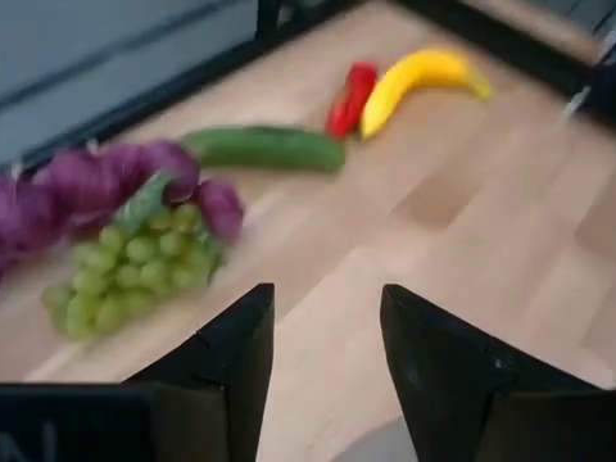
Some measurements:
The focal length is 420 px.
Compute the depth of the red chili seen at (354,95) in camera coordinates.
About 0.474 meters

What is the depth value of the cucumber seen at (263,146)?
About 0.416 meters

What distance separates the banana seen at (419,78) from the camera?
About 0.527 meters

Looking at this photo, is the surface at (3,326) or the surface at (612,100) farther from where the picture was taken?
The surface at (612,100)

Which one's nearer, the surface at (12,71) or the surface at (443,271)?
The surface at (443,271)

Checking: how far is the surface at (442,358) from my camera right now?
About 0.071 meters

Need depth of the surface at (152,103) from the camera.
About 0.446 meters

